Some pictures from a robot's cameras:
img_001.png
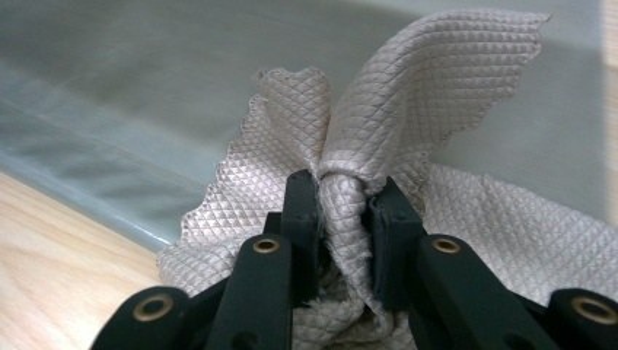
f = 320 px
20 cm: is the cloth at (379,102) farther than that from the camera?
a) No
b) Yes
a
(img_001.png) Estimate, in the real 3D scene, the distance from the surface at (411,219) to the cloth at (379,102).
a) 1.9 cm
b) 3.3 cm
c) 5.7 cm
b
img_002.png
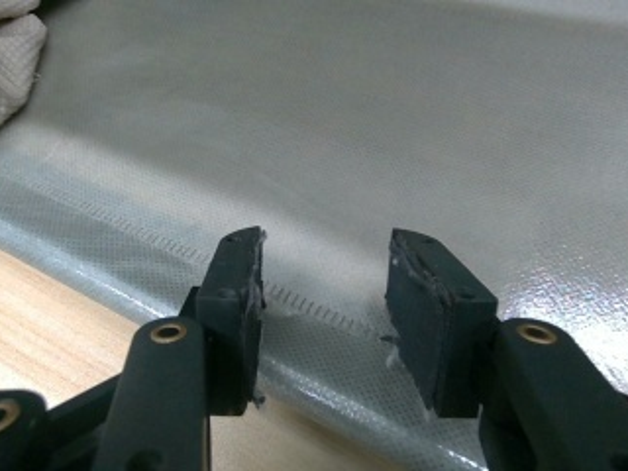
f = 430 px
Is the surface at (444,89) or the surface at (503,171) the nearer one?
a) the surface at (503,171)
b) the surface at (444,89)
a
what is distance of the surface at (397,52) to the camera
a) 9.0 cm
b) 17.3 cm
b
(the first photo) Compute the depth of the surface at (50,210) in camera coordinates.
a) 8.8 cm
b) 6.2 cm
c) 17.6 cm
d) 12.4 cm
d
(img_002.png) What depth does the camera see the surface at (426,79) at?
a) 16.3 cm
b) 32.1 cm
a
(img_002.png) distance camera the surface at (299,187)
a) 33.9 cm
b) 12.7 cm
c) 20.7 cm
b
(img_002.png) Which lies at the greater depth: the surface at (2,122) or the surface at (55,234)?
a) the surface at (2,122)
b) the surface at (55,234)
a
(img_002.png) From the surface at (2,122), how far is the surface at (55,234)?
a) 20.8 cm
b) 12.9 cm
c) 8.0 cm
c
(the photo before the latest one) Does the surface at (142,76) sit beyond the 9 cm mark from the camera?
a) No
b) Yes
b
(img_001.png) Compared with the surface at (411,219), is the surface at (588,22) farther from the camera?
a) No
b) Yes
b
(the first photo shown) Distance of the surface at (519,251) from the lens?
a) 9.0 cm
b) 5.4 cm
a
